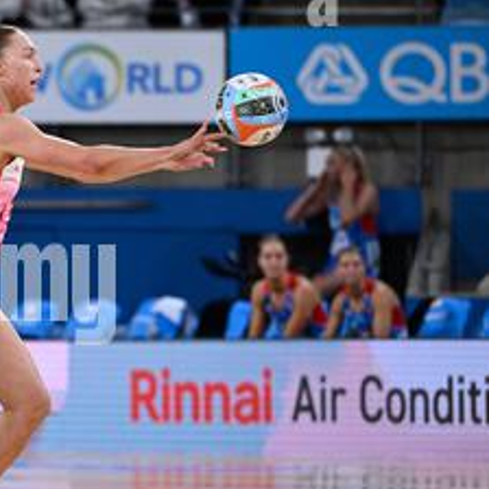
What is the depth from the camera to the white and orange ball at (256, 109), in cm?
946.9
